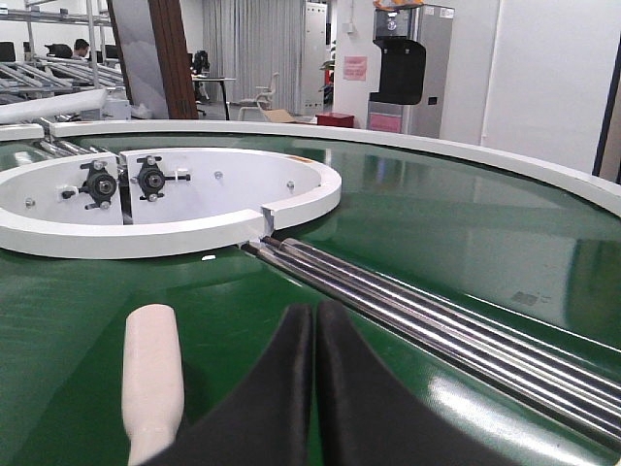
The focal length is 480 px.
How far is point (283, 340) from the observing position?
3.83 inches

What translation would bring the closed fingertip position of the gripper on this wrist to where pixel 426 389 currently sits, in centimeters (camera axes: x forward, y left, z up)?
(27.5, -9.4, -11.1)

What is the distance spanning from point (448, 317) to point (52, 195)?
796mm

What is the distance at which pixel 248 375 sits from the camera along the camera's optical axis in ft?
0.268

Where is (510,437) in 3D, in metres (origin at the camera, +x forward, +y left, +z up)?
(0.348, -0.143, -0.158)

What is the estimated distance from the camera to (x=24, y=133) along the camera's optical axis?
1.395 metres

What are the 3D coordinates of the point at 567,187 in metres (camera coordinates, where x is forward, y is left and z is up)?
(1.029, -0.543, 0.064)

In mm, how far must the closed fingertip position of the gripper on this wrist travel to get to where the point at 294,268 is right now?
498

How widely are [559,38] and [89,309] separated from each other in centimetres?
341.3

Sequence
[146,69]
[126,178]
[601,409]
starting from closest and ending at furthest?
[601,409]
[126,178]
[146,69]

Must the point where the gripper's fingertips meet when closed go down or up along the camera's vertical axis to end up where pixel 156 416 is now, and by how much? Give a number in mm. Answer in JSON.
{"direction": "down", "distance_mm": 83}

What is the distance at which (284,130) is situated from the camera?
1695 mm

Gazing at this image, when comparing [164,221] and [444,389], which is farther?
[164,221]

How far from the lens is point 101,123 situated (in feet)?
5.051

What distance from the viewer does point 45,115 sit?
1791 mm

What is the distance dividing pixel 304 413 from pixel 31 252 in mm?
641

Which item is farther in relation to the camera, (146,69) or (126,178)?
(146,69)

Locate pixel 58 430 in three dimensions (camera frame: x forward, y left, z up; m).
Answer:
(0.342, 0.179, -0.150)

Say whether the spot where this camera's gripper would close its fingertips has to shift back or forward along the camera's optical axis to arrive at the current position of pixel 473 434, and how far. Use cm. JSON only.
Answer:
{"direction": "forward", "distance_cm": 22.9}

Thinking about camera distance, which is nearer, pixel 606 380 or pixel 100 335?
pixel 606 380

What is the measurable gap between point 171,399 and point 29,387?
0.556ft

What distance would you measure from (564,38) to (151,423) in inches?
138.79

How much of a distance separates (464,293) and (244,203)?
0.694 m

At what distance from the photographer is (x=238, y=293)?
21.49 inches

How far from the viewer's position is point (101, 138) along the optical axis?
151.1 centimetres

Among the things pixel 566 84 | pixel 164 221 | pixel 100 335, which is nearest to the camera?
pixel 100 335

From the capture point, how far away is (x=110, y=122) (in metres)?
1.564
